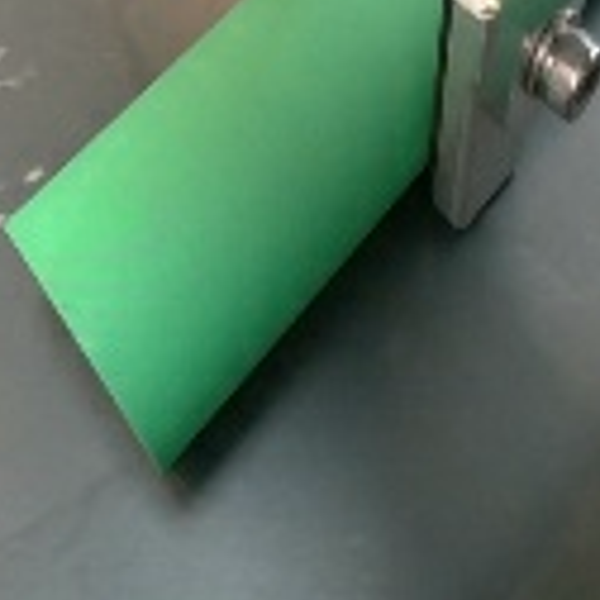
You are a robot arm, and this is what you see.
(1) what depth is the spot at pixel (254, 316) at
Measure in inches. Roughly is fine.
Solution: approx. 5 in
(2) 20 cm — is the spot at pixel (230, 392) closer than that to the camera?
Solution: yes
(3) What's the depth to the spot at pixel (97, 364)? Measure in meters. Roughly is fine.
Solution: approx. 0.12 m
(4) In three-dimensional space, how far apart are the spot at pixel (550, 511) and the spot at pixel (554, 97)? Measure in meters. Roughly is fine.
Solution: approx. 0.05 m
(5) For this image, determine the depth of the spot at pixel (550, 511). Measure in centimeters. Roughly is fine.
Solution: approx. 12 cm
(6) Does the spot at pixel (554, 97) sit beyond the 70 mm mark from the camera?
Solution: yes
